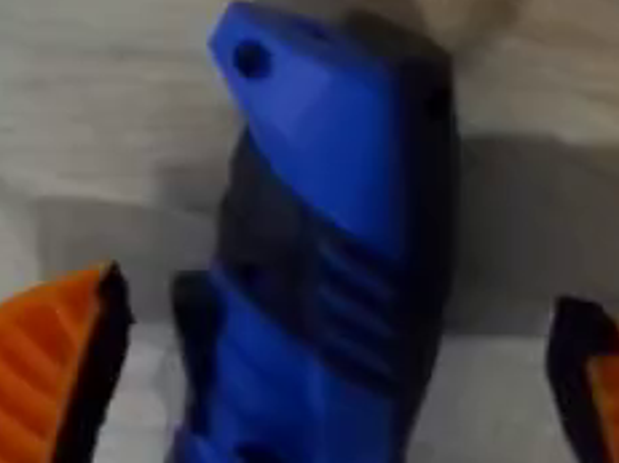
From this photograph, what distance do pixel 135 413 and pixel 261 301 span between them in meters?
0.072

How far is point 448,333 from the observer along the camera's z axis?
0.226m

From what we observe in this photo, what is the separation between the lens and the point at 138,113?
8.15 inches

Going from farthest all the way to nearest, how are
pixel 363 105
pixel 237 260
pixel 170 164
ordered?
pixel 170 164 > pixel 237 260 > pixel 363 105

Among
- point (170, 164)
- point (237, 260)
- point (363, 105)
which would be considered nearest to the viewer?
point (363, 105)

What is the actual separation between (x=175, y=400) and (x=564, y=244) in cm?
10.0

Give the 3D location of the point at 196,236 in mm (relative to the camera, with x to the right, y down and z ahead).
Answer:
(-25, 1, 219)

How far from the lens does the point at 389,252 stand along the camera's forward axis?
0.588 ft

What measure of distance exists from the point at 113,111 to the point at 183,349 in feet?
0.174

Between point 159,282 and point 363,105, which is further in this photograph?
point 159,282

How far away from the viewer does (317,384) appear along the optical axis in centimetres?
18.9

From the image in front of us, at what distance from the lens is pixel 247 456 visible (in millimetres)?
198

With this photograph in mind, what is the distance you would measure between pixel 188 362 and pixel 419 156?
0.068 meters

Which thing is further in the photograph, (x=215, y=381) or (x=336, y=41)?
(x=215, y=381)

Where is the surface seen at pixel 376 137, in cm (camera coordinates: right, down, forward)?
(1.2, -1.6, 16.9)

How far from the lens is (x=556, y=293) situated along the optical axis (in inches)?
8.67

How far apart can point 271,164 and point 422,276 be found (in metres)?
0.036

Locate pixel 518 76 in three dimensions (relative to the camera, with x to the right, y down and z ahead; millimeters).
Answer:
(42, -31, 199)

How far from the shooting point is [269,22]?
0.172 m

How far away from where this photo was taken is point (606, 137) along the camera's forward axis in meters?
0.204

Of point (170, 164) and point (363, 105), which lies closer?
point (363, 105)

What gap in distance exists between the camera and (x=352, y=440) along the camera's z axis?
0.195 m
